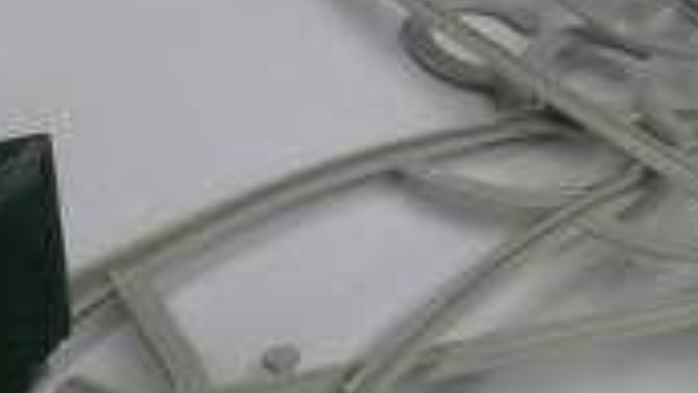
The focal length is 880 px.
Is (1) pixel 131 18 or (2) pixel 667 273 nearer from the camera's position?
(2) pixel 667 273

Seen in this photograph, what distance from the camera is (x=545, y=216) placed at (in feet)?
1.038

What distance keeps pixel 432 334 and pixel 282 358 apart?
4.7cm

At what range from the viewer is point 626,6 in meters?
0.410

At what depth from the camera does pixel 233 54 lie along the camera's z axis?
362 mm

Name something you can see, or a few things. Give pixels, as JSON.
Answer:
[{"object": "hangers", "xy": [610, 111]}]

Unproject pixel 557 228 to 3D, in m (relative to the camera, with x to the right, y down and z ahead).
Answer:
(0.074, 0.011, 0.309)

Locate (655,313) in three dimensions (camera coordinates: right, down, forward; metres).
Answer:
(0.102, 0.039, 0.289)

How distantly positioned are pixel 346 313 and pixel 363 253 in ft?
0.081

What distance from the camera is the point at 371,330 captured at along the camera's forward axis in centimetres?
28.1

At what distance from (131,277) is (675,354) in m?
0.174

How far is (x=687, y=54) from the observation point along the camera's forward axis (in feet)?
1.230

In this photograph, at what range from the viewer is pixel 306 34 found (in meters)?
0.373

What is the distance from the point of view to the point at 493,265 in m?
0.296

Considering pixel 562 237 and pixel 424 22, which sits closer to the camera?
pixel 562 237

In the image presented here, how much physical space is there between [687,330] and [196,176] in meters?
0.176

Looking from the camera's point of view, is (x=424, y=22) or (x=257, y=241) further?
(x=424, y=22)

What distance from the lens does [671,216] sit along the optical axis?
0.322 m
